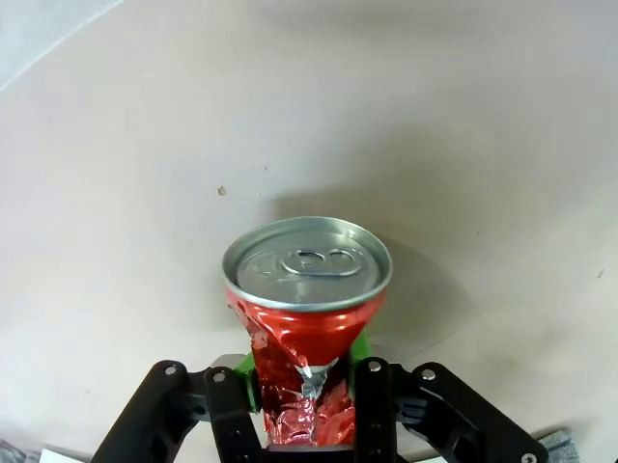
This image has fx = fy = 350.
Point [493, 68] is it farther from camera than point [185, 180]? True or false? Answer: False
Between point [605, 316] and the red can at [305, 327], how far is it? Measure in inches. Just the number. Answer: 7.0
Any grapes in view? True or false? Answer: False
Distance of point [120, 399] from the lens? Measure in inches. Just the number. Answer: 8.0
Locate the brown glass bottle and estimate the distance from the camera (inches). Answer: Not in the image
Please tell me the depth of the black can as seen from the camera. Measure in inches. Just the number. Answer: Not in view
